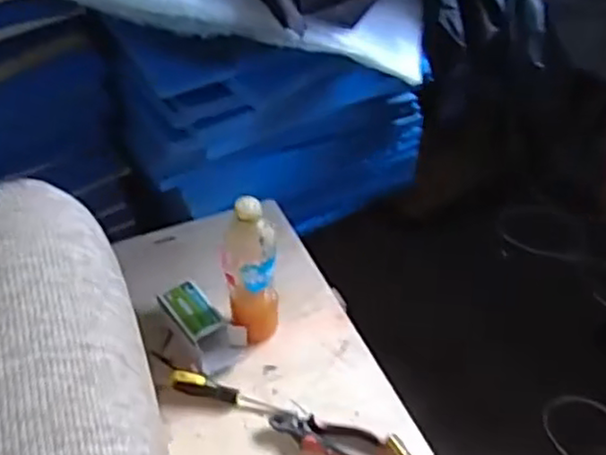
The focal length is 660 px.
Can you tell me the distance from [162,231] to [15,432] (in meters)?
0.795

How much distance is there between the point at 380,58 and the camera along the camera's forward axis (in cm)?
98.1

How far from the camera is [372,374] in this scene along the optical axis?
1.026 m

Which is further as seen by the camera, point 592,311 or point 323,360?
point 592,311

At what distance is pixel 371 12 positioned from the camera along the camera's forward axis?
0.957 m

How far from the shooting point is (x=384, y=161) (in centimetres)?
144.3

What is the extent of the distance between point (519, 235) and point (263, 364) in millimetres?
1033

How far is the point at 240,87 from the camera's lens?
1.056m

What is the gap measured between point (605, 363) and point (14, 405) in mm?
1516

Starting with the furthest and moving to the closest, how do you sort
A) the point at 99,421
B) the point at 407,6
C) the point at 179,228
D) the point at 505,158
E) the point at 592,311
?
the point at 505,158 > the point at 592,311 > the point at 179,228 > the point at 407,6 > the point at 99,421

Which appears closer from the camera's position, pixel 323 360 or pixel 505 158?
pixel 323 360

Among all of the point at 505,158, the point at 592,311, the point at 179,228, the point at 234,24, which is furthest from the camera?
the point at 505,158

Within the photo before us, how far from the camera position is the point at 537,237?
1.772 meters

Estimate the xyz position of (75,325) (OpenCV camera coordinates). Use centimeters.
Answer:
(-17.8, 7.9, 54.5)

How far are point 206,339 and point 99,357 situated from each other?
1.681 ft

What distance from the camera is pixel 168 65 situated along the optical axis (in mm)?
1031

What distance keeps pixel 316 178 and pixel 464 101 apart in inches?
30.09

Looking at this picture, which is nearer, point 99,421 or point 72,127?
point 99,421

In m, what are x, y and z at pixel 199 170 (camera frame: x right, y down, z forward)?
(-0.171, -0.094, 1.157)

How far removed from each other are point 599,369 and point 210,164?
3.701ft

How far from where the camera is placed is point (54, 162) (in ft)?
4.218

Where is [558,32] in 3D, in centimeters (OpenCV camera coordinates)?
(63.5, -47.8, 161.7)

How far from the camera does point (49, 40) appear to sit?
45.87 inches
